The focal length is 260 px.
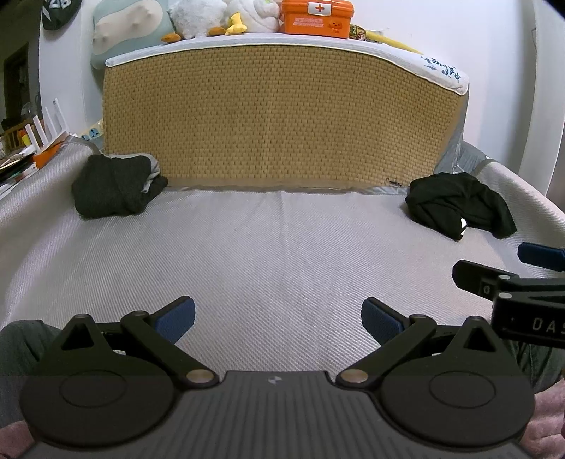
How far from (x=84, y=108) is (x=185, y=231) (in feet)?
2.107

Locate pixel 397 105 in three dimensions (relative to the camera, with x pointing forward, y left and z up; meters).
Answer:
(0.609, -0.295, 0.356)

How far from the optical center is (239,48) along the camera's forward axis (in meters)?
0.521

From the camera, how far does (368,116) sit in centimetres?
62.2

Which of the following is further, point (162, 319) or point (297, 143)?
point (297, 143)

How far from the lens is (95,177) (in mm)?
523

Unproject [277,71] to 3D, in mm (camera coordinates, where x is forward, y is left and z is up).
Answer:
(548, 26, 399)

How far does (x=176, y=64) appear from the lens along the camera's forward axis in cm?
53.9

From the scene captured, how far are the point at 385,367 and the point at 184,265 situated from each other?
0.451 m

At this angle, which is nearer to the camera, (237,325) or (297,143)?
(237,325)

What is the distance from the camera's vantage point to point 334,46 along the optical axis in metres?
0.533

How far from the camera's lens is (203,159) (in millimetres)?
665

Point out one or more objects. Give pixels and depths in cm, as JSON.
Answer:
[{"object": "woven mat", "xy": [275, 254], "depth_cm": 50.4}, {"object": "wicker headboard", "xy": [283, 120], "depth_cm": 61.4}]

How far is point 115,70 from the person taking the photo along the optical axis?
532mm

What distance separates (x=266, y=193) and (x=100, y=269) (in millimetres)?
443

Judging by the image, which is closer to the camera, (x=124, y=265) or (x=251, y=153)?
(x=124, y=265)

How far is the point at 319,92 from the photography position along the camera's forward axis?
58.2cm

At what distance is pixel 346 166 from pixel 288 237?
0.285 meters
